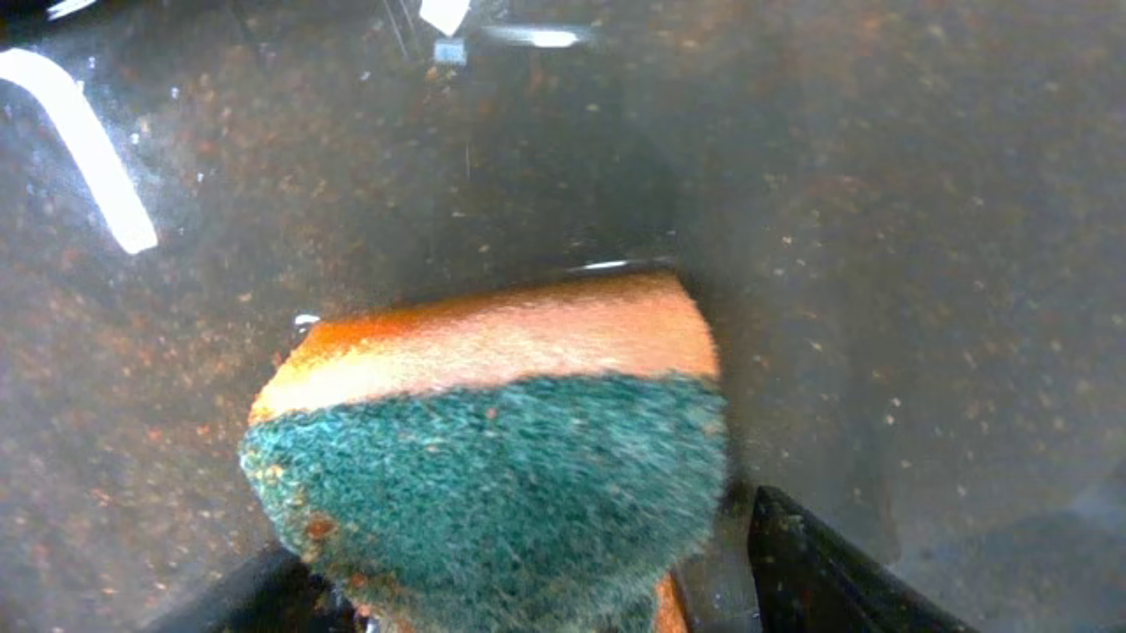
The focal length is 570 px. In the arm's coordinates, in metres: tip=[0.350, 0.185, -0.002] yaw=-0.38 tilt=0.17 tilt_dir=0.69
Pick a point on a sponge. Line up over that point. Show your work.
Sponge: at (482, 447)
Where the gripper would land: (558, 520)
Offset right in the picture ≈ -0.011 m
Offset up in the picture ≈ 0.027 m
Picture right, in the arm's axes = (cos(yaw), sin(yaw)) = (cos(-0.38), sin(-0.38)) = (0.929, -0.371)
Picture up, in the arm's axes = (-sin(yaw), cos(yaw)) = (0.371, 0.929)
Move = offset right × picture right + offset up × picture up = -0.011 × (0.929, -0.371) + 0.027 × (0.371, 0.929) = (0.000, 0.029) m
New position = tip + move = (0.350, 0.185) + (0.000, 0.029) = (0.350, 0.214) m
Distance to move = √(0.000² + 0.029²) = 0.029 m
Lined up to begin with (within 0.02 m)? 0.029 ≥ 0.02, so no
